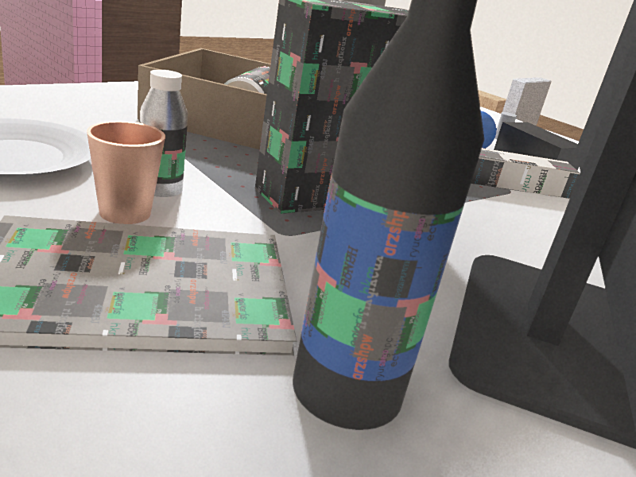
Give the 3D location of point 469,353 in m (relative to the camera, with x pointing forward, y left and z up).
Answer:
(0.435, -0.114, -0.086)

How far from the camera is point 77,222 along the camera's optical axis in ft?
1.649

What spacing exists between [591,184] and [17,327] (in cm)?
40.0

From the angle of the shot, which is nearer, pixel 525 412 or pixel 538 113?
pixel 525 412

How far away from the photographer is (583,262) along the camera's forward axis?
0.432 m

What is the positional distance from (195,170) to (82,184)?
134 mm

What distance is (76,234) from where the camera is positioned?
1.590 ft

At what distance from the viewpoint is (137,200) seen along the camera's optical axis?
53.3 centimetres

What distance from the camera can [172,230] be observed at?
520 millimetres

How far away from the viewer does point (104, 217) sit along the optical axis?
21.34 inches

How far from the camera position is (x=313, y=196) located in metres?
0.629

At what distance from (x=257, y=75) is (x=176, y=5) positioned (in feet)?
3.712

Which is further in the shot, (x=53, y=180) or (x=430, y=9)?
(x=53, y=180)

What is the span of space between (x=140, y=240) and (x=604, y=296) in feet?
1.422

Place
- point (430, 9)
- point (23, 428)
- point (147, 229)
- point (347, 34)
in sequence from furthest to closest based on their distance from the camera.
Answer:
point (347, 34)
point (147, 229)
point (23, 428)
point (430, 9)

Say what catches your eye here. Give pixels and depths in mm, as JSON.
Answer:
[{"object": "cup", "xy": [125, 168], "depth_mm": 509}, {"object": "box", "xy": [525, 173], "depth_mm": 805}, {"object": "block", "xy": [535, 142], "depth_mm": 912}, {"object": "bottle", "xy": [173, 123], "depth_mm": 575}]

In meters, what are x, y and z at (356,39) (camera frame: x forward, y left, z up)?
(0.562, -0.038, 0.194)

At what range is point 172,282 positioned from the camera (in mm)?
446
